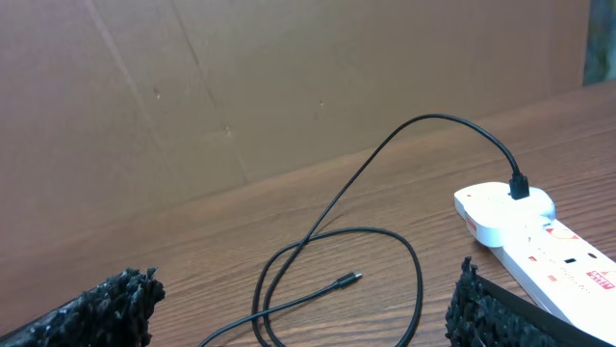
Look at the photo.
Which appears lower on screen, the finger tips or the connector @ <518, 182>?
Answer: The finger tips are lower in the photo.
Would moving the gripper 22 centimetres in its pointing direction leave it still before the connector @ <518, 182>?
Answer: no
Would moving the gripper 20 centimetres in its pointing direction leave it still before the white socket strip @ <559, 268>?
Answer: no
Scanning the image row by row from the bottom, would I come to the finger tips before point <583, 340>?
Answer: No.
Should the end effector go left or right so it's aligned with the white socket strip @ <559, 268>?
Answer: From what I can see, right.
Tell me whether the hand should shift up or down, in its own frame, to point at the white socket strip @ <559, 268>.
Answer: To aim directly at the white socket strip @ <559, 268>, the end effector must shift, in its own frame, down.
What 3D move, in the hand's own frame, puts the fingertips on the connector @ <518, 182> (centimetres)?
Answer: The TCP reaches the connector @ <518, 182> after a tool-frame translation of 18.9 centimetres to the right, 5.2 centimetres down and 17.7 centimetres forward.
